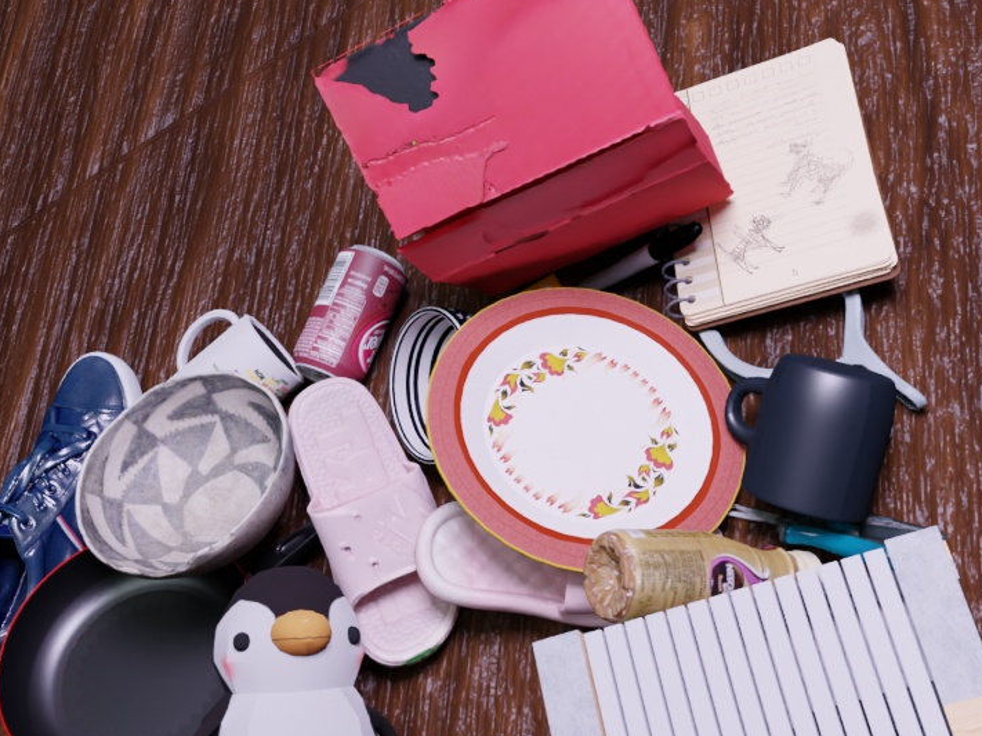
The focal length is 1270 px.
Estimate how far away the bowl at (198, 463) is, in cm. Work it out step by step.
Opposite edges: (79, 476), (295, 476)
Actual size across the view ≈ 16.7 cm
Size in the image = 295 − 79 = 216 px
Distance = focal length × actual size ÷ size in the image = 1270 × 16.7 ÷ 216 = 98.2 cm
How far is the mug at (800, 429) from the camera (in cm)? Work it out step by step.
Opposite edges: (725, 421), (894, 421)
Actual size across the view ≈ 11.4 cm
Size in the image = 894 − 725 = 169 px
Distance = focal length × actual size ÷ size in the image = 1270 × 11.4 ÷ 169 = 85.7 cm
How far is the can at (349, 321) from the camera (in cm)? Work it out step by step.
Opposite edges: (376, 248), (315, 381)
Actual size across the view ≈ 12.3 cm
Size in the image = √((376 − 315)² + (381 − 248)²) = 146 px
Distance = focal length × actual size ÷ size in the image = 1270 × 12.3 ÷ 146 = 107.0 cm
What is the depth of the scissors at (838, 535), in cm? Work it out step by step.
Opposite edges: (728, 513), (922, 530)
Actual size across the view ≈ 13.0 cm
Size in the image = √((922 − 728)² + (530 − 513)²) = 195 px
Distance = focal length × actual size ÷ size in the image = 1270 × 13.0 ÷ 195 = 84.7 cm
